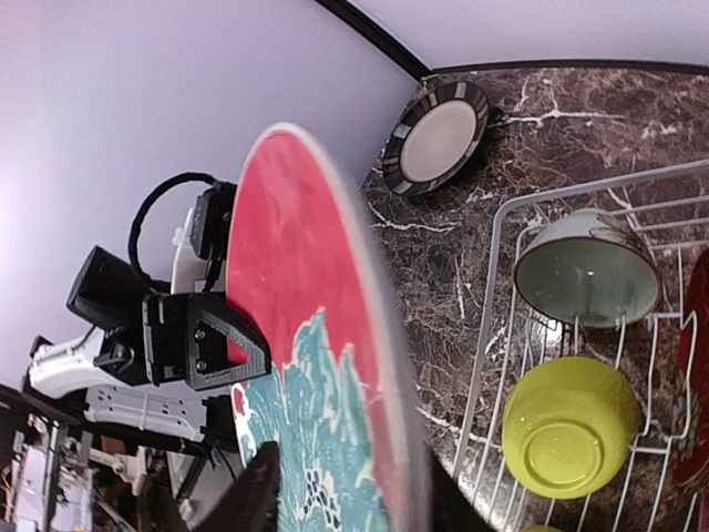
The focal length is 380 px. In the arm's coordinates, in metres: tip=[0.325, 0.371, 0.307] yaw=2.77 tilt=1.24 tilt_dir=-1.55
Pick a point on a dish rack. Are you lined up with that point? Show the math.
Dish rack: pixel (663, 202)
Going straight down, the gripper lands at: (568, 457)
Gap right in the picture ~ 0.141 m
Gap up in the picture ~ 0.199 m
Picture right, in the arm's axes = (cos(yaw), sin(yaw)) = (cos(2.77), sin(2.77)) = (-0.932, 0.363)
Picture up, in the arm's axes = (-sin(yaw), cos(yaw)) = (-0.363, -0.932)
Move = gap right * picture right + gap up * picture up = 0.141 * (-0.932, 0.363) + 0.199 * (-0.363, -0.932) = (-0.204, -0.134) m
New position = tip + move = (0.325, 0.371) + (-0.204, -0.134) = (0.121, 0.237) m
Length of the move = sqrt((-0.204)**2 + (-0.134)**2) = 0.244 m
Lined up (within 0.02 m)? 0.244 >= 0.02, so no
